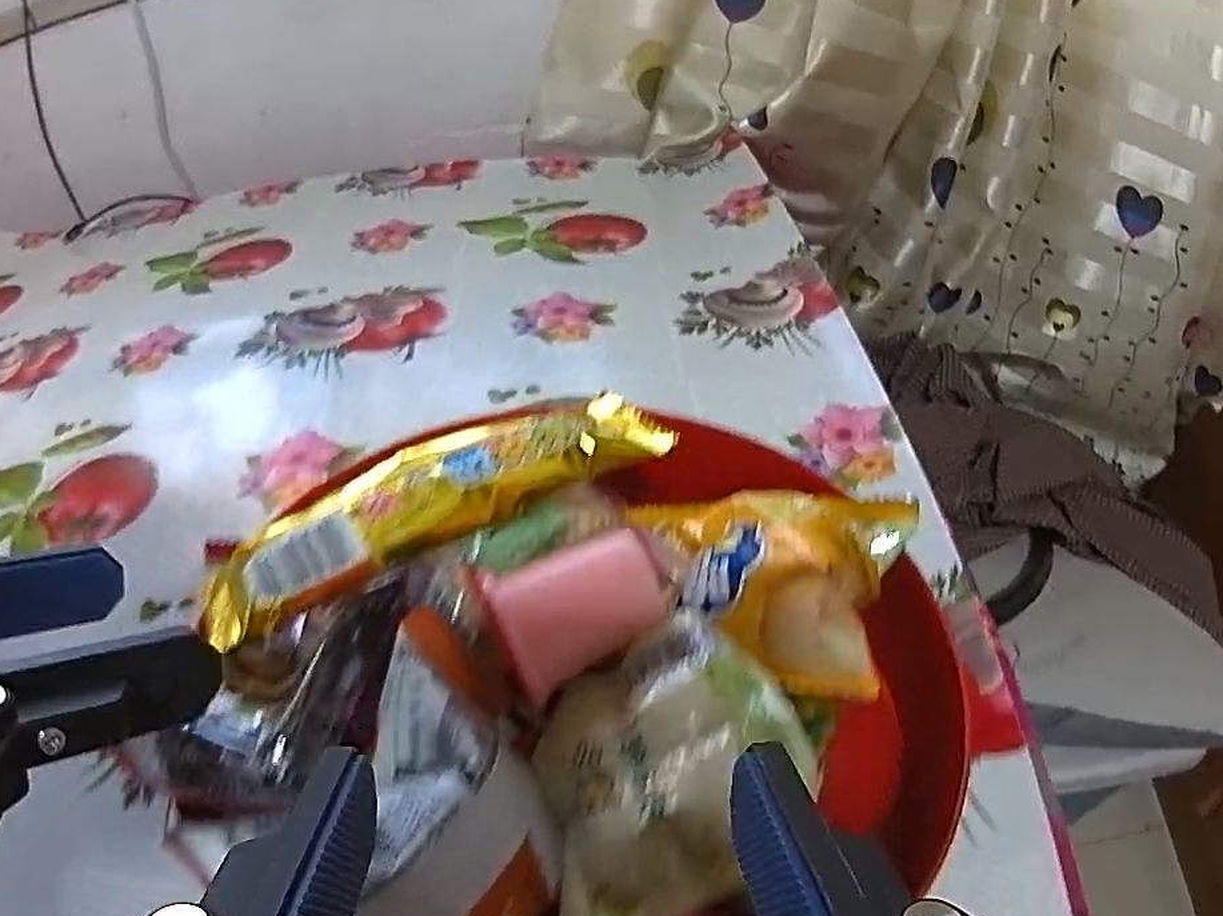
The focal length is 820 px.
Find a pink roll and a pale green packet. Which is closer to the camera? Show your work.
Pink roll: pixel (586, 598), depth ≈ 19.5 cm
Pale green packet: pixel (659, 751), depth ≈ 17.2 cm
Compare the depths: 17.2 < 19.5
Closer: pale green packet
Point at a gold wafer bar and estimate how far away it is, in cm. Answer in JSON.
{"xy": [419, 511], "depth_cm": 20.5}
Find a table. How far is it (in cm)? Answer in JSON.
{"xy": [286, 311], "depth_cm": 46.1}
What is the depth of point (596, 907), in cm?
16.3
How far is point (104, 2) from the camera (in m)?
0.545
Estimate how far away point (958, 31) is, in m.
0.480
